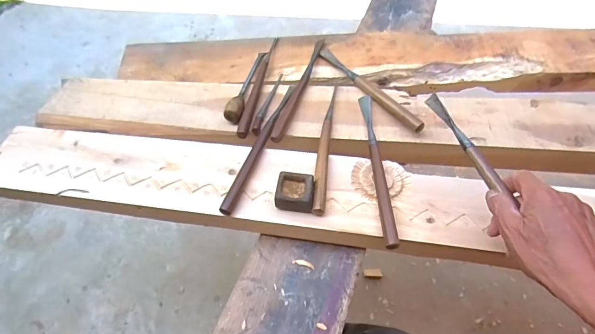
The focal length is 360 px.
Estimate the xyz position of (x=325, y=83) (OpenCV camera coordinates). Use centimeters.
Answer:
(5.0, -15.1, 65.1)

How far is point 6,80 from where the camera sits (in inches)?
58.45

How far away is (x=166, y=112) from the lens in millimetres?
601

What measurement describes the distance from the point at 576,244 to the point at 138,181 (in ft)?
1.716

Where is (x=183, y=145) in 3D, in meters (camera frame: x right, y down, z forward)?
(-0.176, -0.032, 0.560)

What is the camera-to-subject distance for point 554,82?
2.125 feet

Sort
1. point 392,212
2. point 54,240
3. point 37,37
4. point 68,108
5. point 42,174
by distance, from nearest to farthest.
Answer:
point 392,212 → point 42,174 → point 68,108 → point 54,240 → point 37,37

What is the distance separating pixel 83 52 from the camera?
1606 millimetres

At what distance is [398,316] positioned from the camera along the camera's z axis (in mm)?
967

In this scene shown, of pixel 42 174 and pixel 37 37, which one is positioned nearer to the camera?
pixel 42 174

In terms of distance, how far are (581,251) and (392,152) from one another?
0.271m

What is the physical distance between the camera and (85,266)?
1.059m

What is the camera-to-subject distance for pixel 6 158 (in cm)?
55.4

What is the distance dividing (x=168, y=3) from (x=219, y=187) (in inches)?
72.26

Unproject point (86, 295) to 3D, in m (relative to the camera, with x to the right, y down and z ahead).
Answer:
(-0.586, 0.358, 1.012)

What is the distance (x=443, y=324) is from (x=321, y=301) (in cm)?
65.2

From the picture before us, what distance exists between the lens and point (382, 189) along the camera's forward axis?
0.485 meters

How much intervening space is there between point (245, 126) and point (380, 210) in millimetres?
239

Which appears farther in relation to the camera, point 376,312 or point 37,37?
point 37,37

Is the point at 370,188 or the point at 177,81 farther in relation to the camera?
the point at 177,81

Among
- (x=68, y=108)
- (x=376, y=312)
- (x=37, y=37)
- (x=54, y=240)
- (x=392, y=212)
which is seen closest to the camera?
(x=392, y=212)

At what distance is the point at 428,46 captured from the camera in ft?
2.219

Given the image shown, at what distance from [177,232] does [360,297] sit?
22.24 inches
